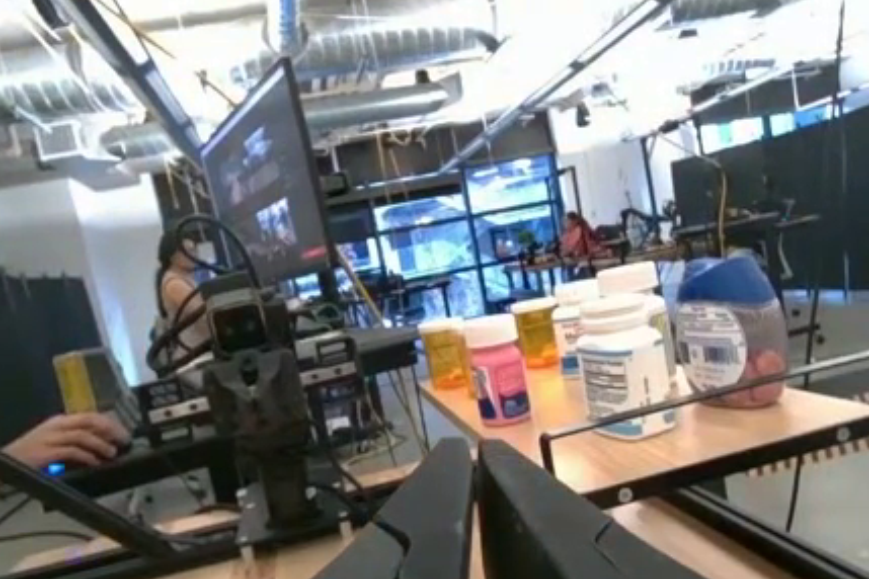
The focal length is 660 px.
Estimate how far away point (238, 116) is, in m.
1.30
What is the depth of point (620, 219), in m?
5.02
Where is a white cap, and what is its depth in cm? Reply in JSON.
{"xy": [630, 278], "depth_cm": 50.0}
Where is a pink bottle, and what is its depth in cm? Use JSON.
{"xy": [491, 333], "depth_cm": 48.9}
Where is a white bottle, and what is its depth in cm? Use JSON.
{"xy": [620, 345], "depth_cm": 38.5}
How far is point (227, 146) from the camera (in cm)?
138.7
